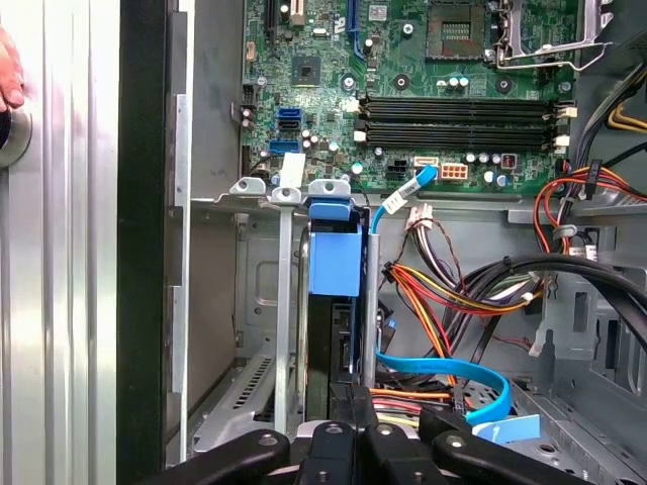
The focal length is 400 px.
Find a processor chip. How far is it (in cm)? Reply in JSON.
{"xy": [455, 25], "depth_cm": 29.9}
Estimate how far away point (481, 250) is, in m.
0.318
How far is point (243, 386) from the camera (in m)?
0.256
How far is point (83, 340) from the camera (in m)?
0.354
